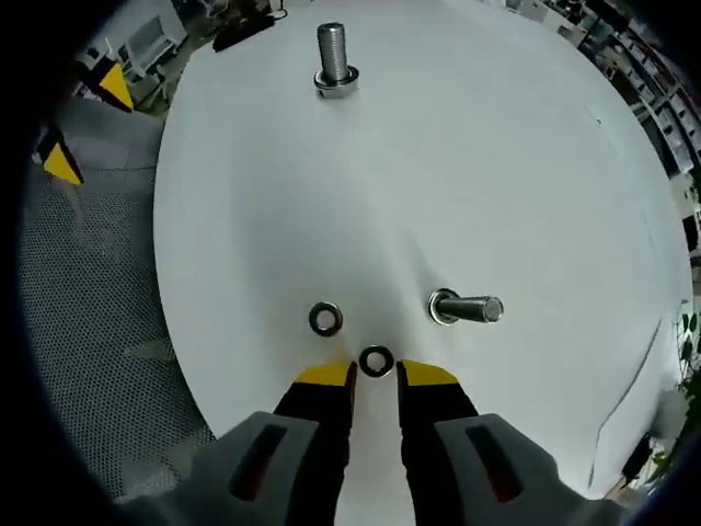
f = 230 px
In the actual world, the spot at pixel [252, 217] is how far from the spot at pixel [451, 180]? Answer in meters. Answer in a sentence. The actual distance between the spot at pixel [252, 217] and the spot at pixel [451, 180] is close to 0.135 m.
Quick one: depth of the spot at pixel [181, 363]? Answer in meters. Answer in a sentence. The distance from the camera to the spot at pixel [181, 363] is 0.120 m.
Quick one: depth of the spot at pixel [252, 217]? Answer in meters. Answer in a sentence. The spot at pixel [252, 217] lies at roughly 0.138 m from the camera.
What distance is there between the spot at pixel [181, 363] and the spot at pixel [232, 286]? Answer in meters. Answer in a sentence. Between the spot at pixel [181, 363] and the spot at pixel [232, 286], the distance is 0.083 m.
